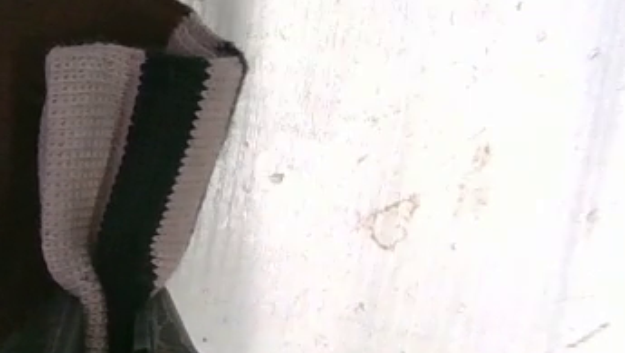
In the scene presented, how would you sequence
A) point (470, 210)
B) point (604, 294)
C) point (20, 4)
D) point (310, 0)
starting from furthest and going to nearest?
point (604, 294) → point (470, 210) → point (310, 0) → point (20, 4)

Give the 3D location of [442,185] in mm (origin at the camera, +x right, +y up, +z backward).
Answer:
(27, -2, -178)

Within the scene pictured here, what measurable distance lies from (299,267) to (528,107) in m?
0.060

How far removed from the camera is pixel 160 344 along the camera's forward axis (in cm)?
10.5

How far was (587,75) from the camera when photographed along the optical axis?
187 mm

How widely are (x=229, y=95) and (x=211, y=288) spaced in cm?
4.9

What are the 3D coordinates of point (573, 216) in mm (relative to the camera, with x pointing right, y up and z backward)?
(57, -9, -194)

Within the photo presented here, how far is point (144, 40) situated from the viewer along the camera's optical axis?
138 millimetres

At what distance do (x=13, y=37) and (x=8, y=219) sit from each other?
3.2cm

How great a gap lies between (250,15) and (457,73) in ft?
0.155

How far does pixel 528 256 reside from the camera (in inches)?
7.53

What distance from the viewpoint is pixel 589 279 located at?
20.0cm

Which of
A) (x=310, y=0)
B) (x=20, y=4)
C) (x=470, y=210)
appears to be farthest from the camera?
(x=470, y=210)

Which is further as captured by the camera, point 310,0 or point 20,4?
point 310,0

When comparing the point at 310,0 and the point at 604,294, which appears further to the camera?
the point at 604,294

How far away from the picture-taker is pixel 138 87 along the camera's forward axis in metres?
0.121

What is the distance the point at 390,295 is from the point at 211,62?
0.256ft

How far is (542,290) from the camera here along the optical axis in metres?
0.196

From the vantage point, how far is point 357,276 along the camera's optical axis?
174 millimetres

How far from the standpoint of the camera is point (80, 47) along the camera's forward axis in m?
0.121

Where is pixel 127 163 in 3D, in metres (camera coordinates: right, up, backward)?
(-0.029, 0.002, -0.122)

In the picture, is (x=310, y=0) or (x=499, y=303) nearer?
(x=310, y=0)

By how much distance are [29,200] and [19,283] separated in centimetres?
1.5
